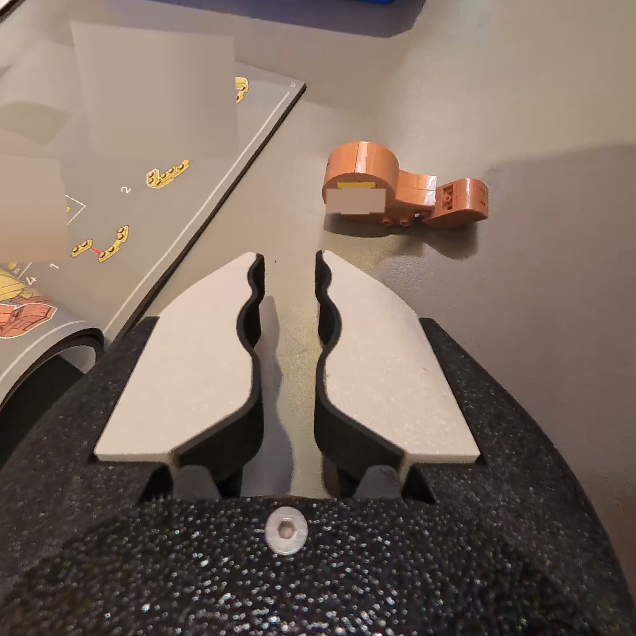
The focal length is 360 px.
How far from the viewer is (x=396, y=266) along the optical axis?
16.7 centimetres

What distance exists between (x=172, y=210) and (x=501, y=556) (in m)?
0.186

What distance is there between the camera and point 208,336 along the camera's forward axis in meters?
0.086

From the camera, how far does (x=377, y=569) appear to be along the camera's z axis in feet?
0.162

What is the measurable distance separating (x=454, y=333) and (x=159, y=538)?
135mm

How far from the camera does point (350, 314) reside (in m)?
0.096

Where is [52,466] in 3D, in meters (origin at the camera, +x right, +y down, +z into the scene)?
(-0.045, 0.024, 0.059)

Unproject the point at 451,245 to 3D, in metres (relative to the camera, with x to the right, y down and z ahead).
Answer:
(0.061, -0.035, 0.168)

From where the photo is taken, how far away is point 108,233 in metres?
0.179

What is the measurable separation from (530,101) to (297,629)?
9.34 inches

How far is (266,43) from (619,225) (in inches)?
8.73

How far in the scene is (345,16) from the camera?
0.714 feet

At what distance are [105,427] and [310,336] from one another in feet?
0.334

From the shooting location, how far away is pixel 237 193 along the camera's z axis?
18.5 cm

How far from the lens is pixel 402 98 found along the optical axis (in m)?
0.195

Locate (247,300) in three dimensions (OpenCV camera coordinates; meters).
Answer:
(-0.020, -0.005, 0.098)

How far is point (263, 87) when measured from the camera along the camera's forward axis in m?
0.202

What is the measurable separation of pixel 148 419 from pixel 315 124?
18.4cm
